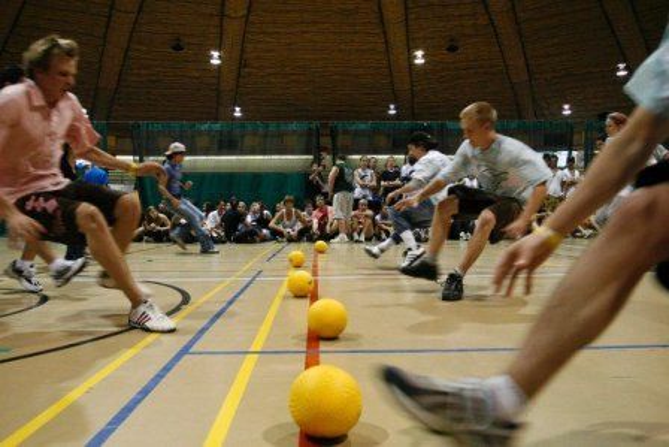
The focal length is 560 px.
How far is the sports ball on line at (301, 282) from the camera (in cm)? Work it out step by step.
Edge pixels: (300, 270), (300, 297)
Actual size ≈ 24.5 cm
Size in pixels = 297 - 270 = 27 px
Distance from the camera = focal length * actual size / size in pixels = 560 * 24.5 / 27 = 508.1 cm
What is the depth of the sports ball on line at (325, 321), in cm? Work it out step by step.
Edge pixels: (307, 318), (348, 318)
Actual size ≈ 24.3 cm
Size in pixels = 348 - 307 = 41 px
Distance from the camera = focal length * actual size / size in pixels = 560 * 24.3 / 41 = 331.9 cm
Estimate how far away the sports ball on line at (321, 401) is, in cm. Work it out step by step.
Edge pixels: (326, 364), (326, 438)
Actual size ≈ 25.2 cm
Size in pixels = 438 - 364 = 74 px
Distance from the camera = focal length * actual size / size in pixels = 560 * 25.2 / 74 = 190.7 cm
